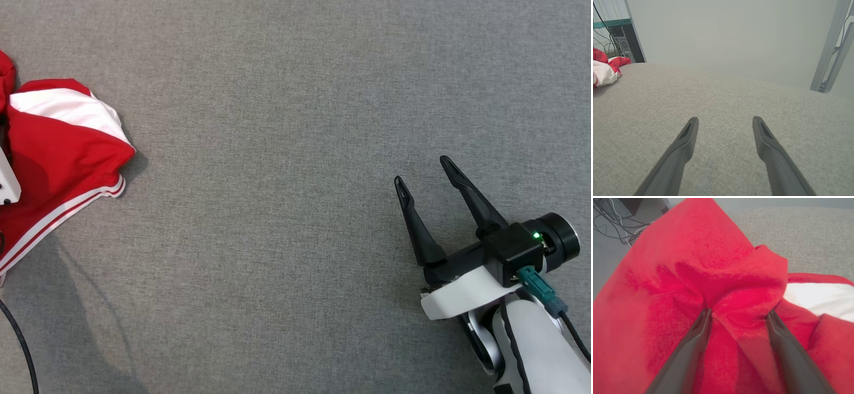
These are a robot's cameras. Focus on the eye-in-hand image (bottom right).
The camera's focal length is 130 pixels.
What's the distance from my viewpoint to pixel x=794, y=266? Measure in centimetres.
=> Roughly 15.9cm from the viewpoint.
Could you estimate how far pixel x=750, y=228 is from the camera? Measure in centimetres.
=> 22.2cm, roughly.
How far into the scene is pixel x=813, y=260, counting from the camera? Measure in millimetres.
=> About 155mm from the camera.
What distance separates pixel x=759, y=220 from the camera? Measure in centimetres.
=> 22.9cm.
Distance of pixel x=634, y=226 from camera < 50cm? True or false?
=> False.
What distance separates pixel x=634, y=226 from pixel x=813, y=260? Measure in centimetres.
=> ~115.9cm
